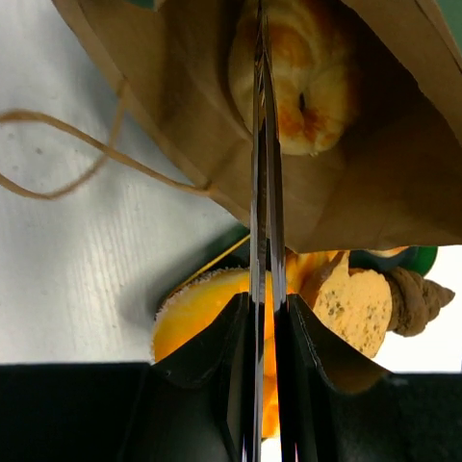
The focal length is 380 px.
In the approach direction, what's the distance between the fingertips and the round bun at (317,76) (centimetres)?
14.5 cm
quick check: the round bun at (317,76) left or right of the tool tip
Right
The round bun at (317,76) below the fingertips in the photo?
No
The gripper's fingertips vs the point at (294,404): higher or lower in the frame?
Higher
